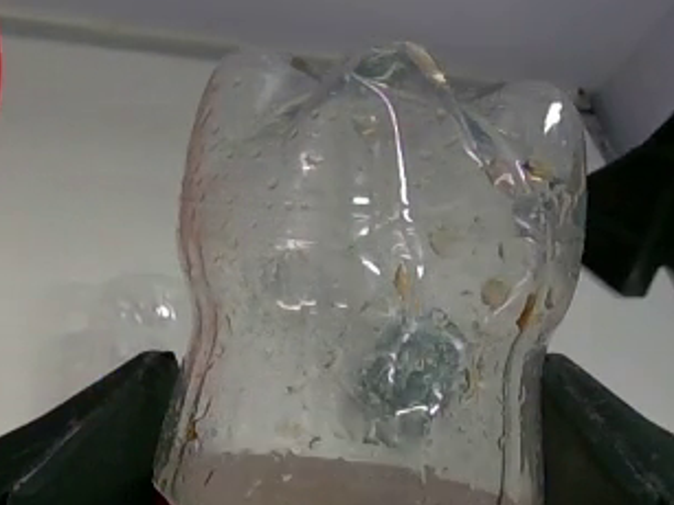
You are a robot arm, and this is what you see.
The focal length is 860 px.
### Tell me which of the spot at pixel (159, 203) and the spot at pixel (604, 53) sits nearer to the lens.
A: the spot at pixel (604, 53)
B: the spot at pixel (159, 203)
B

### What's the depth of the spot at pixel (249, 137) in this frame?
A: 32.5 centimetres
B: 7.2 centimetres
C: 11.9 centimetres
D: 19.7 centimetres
C

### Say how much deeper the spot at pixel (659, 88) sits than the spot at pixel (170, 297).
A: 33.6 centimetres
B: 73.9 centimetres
A

